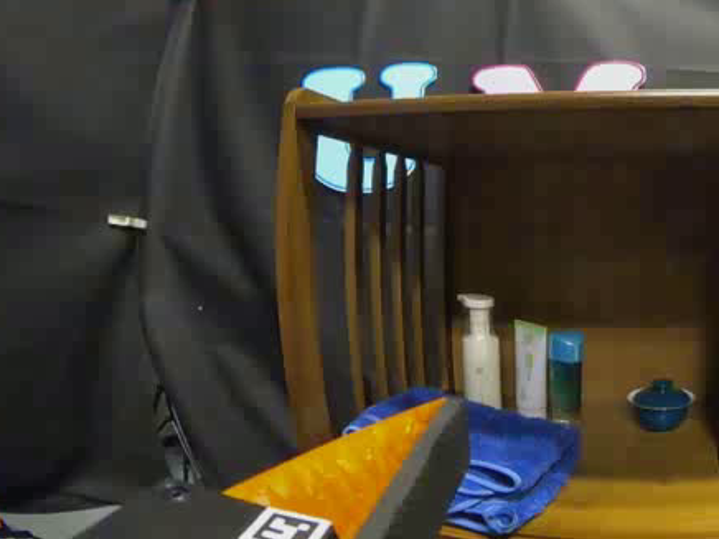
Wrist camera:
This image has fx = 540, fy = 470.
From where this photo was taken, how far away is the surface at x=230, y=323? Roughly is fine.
133 centimeters.
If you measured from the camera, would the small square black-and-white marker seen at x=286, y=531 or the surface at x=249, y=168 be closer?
The small square black-and-white marker seen at x=286, y=531.
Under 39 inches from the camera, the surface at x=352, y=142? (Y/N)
Y.
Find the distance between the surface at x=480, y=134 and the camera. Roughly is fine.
45 centimeters.
